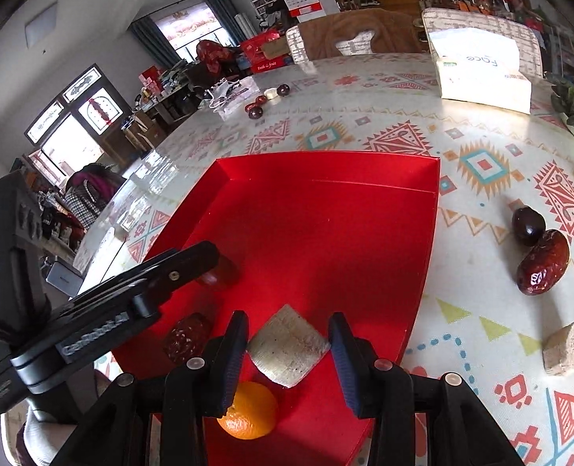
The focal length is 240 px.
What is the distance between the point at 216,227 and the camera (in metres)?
0.24

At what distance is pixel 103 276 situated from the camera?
1.048ft

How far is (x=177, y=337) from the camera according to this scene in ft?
0.50

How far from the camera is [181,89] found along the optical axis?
3005 millimetres

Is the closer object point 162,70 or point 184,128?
point 184,128

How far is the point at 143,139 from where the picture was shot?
143.27 inches

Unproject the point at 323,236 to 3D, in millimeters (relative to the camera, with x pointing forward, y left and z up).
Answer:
(183, -27, -3)

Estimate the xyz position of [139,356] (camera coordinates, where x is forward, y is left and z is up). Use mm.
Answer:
(175, 140, -113)

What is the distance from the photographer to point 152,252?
0.717 ft

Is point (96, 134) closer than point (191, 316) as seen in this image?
No

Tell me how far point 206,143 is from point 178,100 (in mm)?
3815

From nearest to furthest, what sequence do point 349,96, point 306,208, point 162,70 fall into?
point 306,208, point 349,96, point 162,70

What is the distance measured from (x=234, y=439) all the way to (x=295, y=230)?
165 millimetres

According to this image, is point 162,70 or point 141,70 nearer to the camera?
point 162,70

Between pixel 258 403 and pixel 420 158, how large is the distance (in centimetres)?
18.6

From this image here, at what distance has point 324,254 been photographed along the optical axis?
0.17 metres

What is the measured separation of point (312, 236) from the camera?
0.19m

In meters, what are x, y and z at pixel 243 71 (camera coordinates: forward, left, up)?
(2.983, 0.628, 2.423)

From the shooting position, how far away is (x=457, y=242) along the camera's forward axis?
0.14m

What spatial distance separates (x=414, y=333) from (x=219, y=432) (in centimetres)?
14.2

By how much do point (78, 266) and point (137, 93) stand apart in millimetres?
5090

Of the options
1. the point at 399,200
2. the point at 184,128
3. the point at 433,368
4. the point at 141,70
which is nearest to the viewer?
the point at 433,368

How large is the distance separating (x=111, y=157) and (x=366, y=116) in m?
5.11
